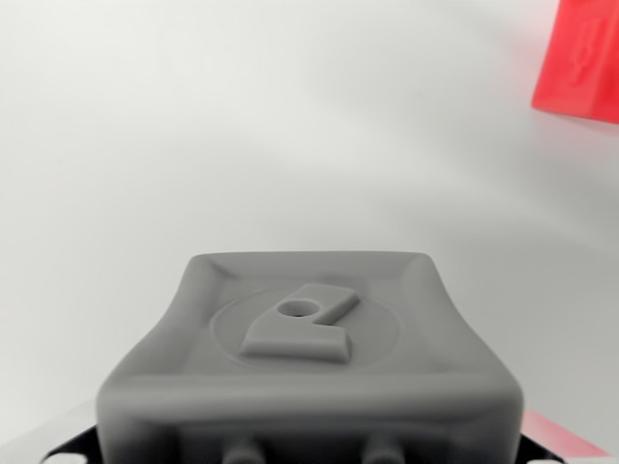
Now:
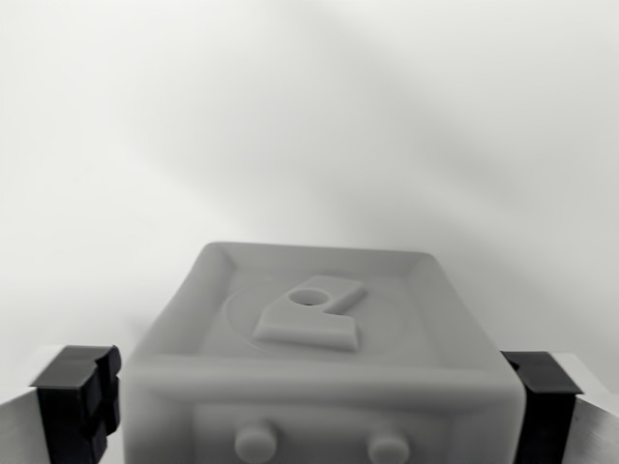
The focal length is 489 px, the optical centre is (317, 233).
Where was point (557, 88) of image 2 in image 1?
[102, 237]
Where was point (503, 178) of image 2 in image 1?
[95, 275]
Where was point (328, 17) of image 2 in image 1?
[1, 228]
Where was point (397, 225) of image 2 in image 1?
[60, 301]
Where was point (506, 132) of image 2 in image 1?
[89, 257]
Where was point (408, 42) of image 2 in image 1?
[35, 231]
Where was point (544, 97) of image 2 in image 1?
[98, 241]
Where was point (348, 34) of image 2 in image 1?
[11, 232]
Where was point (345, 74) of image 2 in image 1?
[16, 247]
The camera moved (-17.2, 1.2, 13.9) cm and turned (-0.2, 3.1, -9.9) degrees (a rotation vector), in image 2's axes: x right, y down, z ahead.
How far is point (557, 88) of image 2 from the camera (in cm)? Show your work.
In image 1: (102, 237)
Lens distortion: small
With the camera's turn undone = (102, 237) rotated by (0.2, -3.1, 9.9) degrees = (72, 195)
Disparity in x = 72 − 557 = -485 px
Pixels from centre = 72 − 317 = -245 px
Depth = (focal length × move right − pixels from centre × move ahead) / disparity = (489 × (-17.2) − (-245) × 13.9) / (-485) = (-8410.8 − (-3405.5)) / (-485) = -5005.3 / (-485) = 10.3 cm
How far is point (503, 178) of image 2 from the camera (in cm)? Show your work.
In image 1: (95, 275)
Lens distortion: small
With the camera's turn undone = (95, 275) rotated by (0.2, -3.1, 9.9) degrees = (58, 232)
Disparity in x = 58 − 503 = -445 px
Pixels from centre = 58 − 317 = -259 px
Depth = (focal length × move right − pixels from centre × move ahead) / disparity = (489 × (-17.2) − (-259) × 13.9) / (-445) = (-8410.8 − (-3600.1)) / (-445) = -4810.7 / (-445) = 10.8 cm
